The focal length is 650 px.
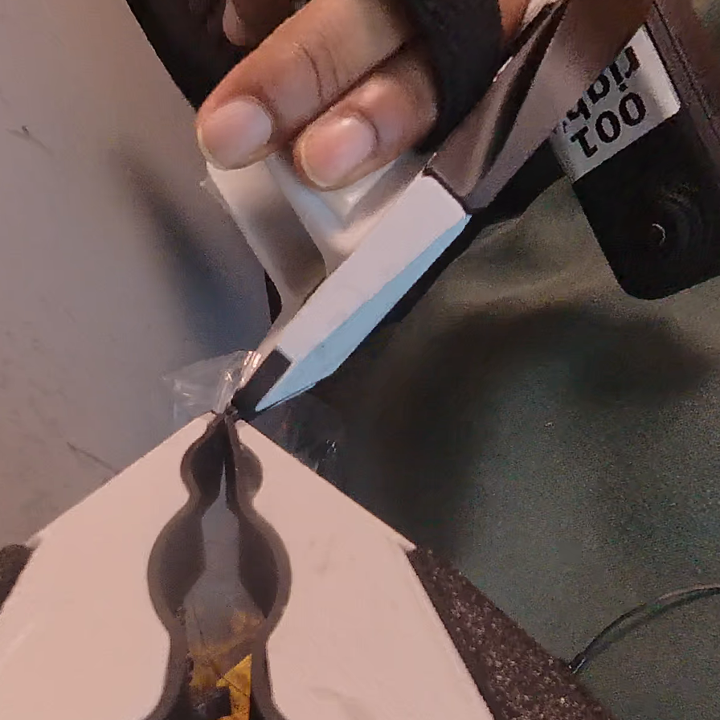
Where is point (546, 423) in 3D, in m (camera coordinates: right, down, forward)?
(0.071, 0.030, 0.279)

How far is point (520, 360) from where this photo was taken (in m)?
0.299

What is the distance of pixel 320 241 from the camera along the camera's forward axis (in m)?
0.157

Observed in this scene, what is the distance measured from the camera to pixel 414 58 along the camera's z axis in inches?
6.12

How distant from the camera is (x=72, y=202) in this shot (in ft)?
0.629

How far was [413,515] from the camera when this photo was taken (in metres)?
0.269

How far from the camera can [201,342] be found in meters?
0.239

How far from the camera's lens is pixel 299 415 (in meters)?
0.217

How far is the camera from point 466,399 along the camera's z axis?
29.4 centimetres

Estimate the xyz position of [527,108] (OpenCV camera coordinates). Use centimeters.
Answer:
(3.2, -5.0, 16.0)

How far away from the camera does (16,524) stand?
4.81 inches
